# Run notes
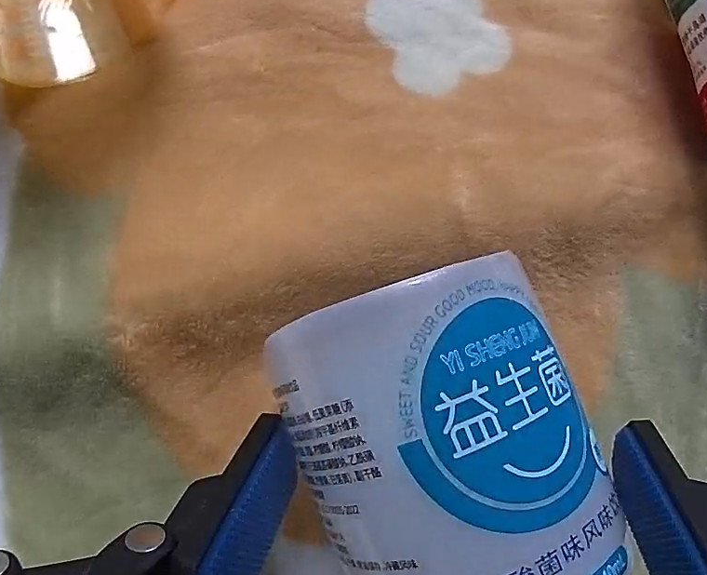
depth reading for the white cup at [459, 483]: 9.1 cm
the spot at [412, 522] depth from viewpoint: 9.3 cm
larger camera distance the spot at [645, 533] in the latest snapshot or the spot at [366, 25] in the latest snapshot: the spot at [366, 25] in the latest snapshot
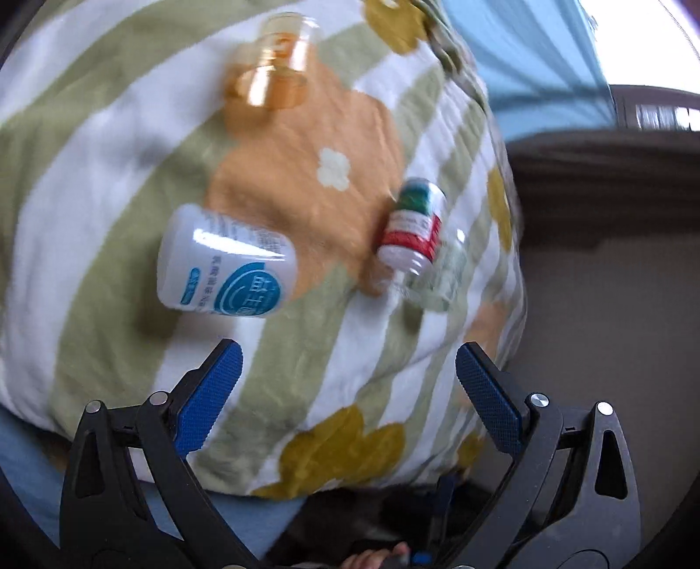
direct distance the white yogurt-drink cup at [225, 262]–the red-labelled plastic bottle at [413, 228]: 19.2 cm
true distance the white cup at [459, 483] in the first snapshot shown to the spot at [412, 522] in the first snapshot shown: 1.1 cm
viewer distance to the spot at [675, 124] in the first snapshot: 15.8 cm
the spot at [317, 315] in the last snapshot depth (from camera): 24.0 cm
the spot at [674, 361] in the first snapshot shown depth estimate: 14.4 cm
